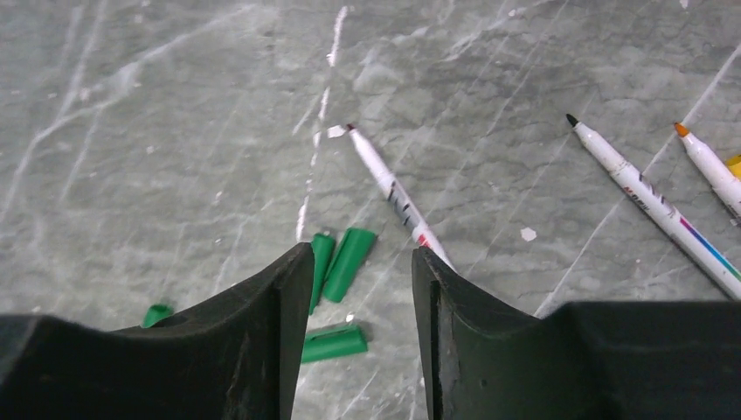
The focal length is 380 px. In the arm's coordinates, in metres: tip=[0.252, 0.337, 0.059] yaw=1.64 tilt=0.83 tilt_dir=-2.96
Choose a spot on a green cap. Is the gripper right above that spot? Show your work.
Green cap: pixel (358, 238)
Spot straight below the gripper: (378, 238)
Gap right in the image ≈ -0.009 m
Gap up in the image ≈ 0.002 m
Image right, in the arm's axes = (cos(yaw), sin(yaw)) = (cos(1.64), sin(1.64)) = (-0.069, 0.998)
Image up, in the arm's axes = (-sin(yaw), cos(yaw)) = (-0.998, -0.069)
Move = gap right × image right + gap up × image up = -0.009 × (-0.069, 0.998) + 0.002 × (-0.998, -0.069) = (-0.001, -0.009) m
Target = tip + move = (0.252, 0.337) + (-0.001, -0.009) = (0.251, 0.328) m
Distance to move = √((-0.001)² + (-0.009)²) = 0.009 m
Lined up (within 0.02 m)? 0.009 < 0.02, so yes
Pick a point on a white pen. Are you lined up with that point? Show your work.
White pen: pixel (662, 212)
Spot straight below the gripper: (378, 238)
Gap right in the image ≈ 0.135 m
Gap up in the image ≈ 0.016 m
Image right, in the arm's axes = (cos(yaw), sin(yaw)) = (cos(1.64), sin(1.64)) = (-0.069, 0.998)
Image up, in the arm's axes = (-sin(yaw), cos(yaw)) = (-0.998, -0.069)
Move = gap right × image right + gap up × image up = 0.135 × (-0.069, 0.998) + 0.016 × (-0.998, -0.069) = (-0.025, 0.134) m
Target = tip + move = (0.252, 0.337) + (-0.025, 0.134) = (0.227, 0.471) m
Distance to move = √((-0.025)² + 0.134²) = 0.136 m
Lined up (within 0.02 m)? 0.136 ≥ 0.02, so no
